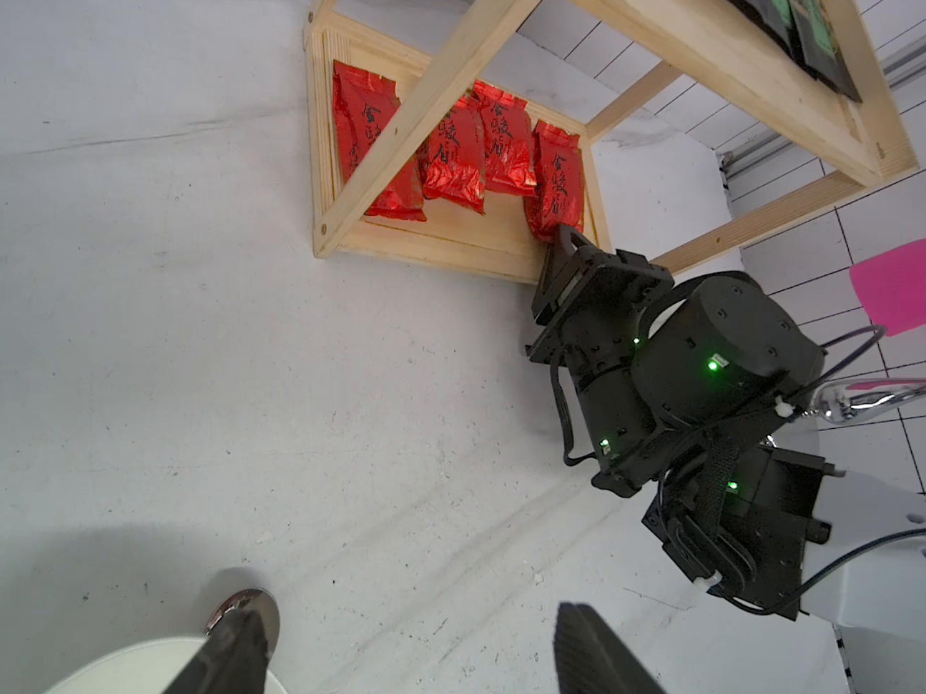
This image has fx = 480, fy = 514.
Prompt: Say the move that gets the fingers lined up with the red tea bag at [557, 204].
Response: Translate 5.3 in right and 0.4 in up.

Prompt: How big is the sideways gap from the hand to the red pouch at [362, 99], and which way?
Response: Probably 0.9 in left.

Prompt: How far ahead of your fingertips is the red tea bag at [557, 204], counting only the way the gripper faces?
Response: It's 13.7 in.

Prompt: Robot self-check: advance 4.7 in in gripper direction; still short of the red pouch at [362, 99]? (Y/N)
Response: Y

